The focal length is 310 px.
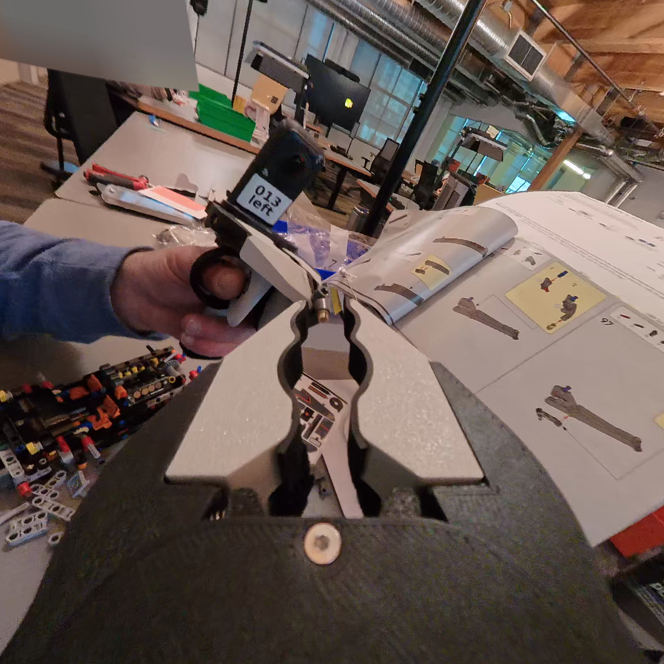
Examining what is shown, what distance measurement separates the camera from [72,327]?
279 millimetres

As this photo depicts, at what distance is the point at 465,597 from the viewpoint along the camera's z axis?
44 mm

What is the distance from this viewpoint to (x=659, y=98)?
4.907 meters

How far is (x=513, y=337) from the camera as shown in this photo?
312 mm

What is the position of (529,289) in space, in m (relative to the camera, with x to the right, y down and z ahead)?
(0.211, -0.046, 0.331)

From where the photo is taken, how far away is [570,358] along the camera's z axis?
290 millimetres

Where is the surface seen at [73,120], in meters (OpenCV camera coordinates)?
(-0.693, -0.567, 0.809)

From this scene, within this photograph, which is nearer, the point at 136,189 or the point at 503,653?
the point at 503,653

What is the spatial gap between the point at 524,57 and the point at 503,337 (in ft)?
20.219

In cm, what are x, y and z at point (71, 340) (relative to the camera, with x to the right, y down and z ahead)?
(-25.5, 0.8, 29.5)

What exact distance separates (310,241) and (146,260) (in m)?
0.373

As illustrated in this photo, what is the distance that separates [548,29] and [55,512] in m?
7.089

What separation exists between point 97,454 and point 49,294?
0.495 feet

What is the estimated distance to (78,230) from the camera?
0.559 meters

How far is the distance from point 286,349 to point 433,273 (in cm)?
29.7

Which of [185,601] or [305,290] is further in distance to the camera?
[305,290]

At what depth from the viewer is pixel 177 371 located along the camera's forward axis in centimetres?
41.1

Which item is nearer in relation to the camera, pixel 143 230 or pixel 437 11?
pixel 143 230

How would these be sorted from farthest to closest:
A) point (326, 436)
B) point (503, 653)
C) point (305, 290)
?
1. point (326, 436)
2. point (305, 290)
3. point (503, 653)

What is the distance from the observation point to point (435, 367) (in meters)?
0.093

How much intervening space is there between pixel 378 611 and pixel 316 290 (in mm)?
132

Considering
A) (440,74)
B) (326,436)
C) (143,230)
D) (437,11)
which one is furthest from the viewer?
(437,11)

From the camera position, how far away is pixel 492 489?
6.2cm
